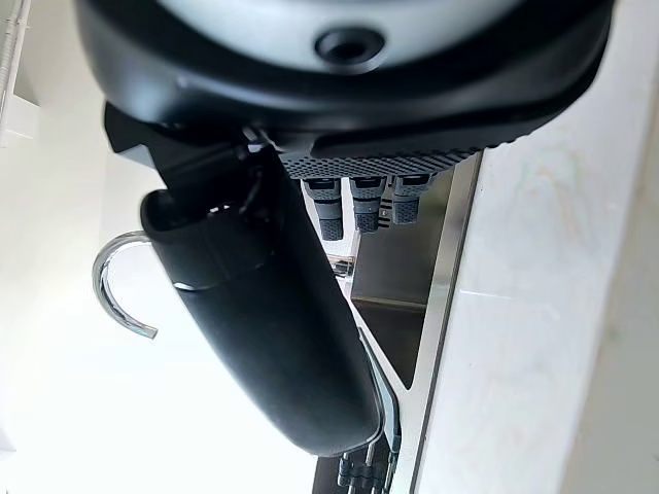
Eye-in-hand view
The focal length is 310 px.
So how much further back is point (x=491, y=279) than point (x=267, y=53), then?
111 mm
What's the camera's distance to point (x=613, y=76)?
102 mm
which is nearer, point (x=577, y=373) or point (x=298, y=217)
point (x=298, y=217)
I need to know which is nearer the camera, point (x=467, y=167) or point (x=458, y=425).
point (x=458, y=425)
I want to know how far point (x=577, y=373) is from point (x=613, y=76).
100 mm
